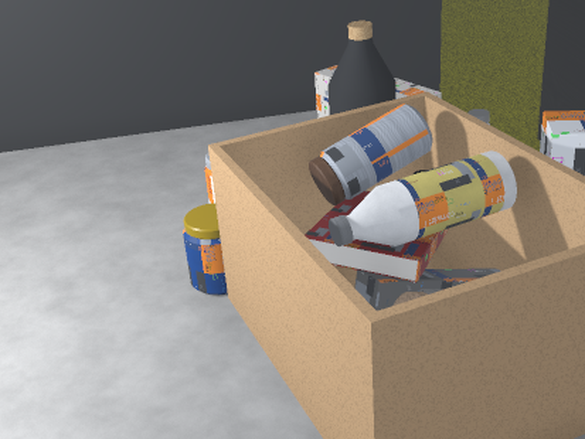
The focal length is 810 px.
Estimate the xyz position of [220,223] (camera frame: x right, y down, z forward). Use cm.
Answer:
(-9.0, 0.4, 99.8)

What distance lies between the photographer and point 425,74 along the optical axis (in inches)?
63.74

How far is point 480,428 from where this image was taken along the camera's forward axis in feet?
2.434

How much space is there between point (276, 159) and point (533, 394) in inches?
16.19

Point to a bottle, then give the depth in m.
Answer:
[429,201], 0.827 m

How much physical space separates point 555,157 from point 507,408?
0.326 meters

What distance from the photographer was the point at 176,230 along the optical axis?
1.231 metres

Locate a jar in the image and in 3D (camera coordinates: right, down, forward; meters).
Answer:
(371, 153), at (0.092, -0.076, 0.944)

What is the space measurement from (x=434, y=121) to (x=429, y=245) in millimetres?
227

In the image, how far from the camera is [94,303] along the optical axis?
1.071m

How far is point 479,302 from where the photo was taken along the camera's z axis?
67.0 cm

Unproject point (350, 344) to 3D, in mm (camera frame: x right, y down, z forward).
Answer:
(49, 106, 684)

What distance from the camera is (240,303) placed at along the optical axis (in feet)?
3.315

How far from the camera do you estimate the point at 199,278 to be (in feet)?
3.470

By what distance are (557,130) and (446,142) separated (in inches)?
5.45

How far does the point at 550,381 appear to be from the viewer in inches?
29.65
